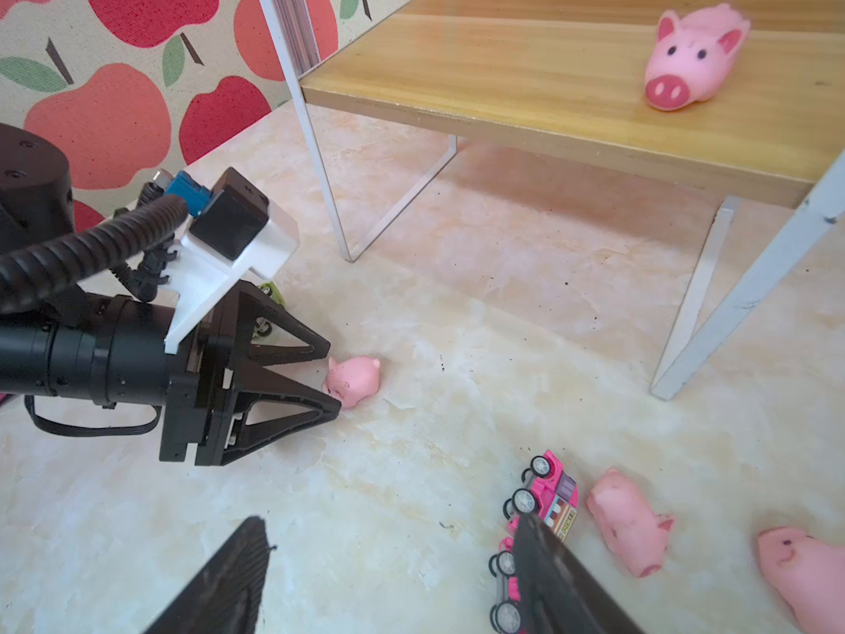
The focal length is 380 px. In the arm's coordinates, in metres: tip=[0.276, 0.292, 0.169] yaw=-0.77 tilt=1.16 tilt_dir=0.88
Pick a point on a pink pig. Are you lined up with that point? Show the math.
Pink pig: at (699, 40)
Spot straight below the gripper: (434, 605)
Offset right in the image ~ 0.136 m
Offset up in the image ~ 0.164 m
Image right, in the arm's axes = (cos(yaw), sin(yaw)) = (cos(-0.77), sin(-0.77)) = (0.718, -0.696)
Image up, in the arm's axes = (-sin(yaw), cos(yaw)) = (0.696, 0.718)
Move = offset right * image right + offset up * image up = 0.136 * (0.718, -0.696) + 0.164 * (0.696, 0.718) = (0.212, 0.023) m
New position = tip + move = (0.276, 0.292) + (0.212, 0.023) = (0.488, 0.315) m
Length of the move = sqrt(0.212**2 + 0.023**2) = 0.213 m
Lined up (within 0.02 m)? 0.213 >= 0.02, so no
